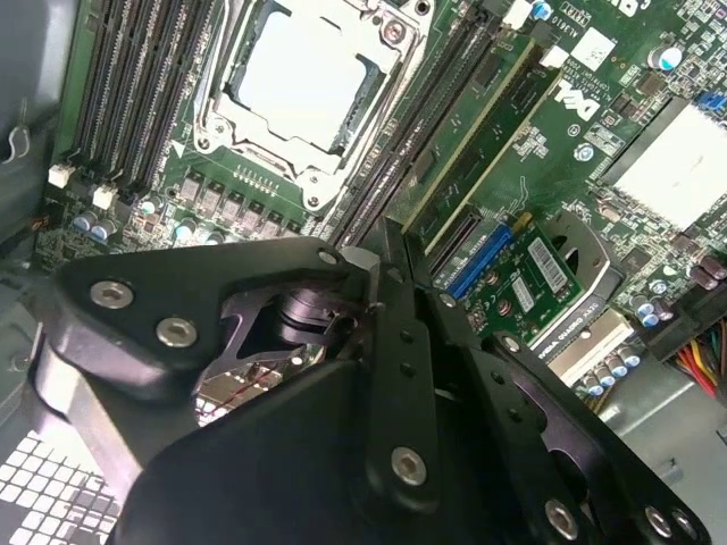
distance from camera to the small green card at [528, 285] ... 18 cm
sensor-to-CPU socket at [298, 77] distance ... 18 cm
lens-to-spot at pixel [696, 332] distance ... 22 cm
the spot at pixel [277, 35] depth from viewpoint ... 17 cm
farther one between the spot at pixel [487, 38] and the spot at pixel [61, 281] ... the spot at pixel [487, 38]
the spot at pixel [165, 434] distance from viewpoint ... 7 cm
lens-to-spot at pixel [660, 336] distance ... 23 cm
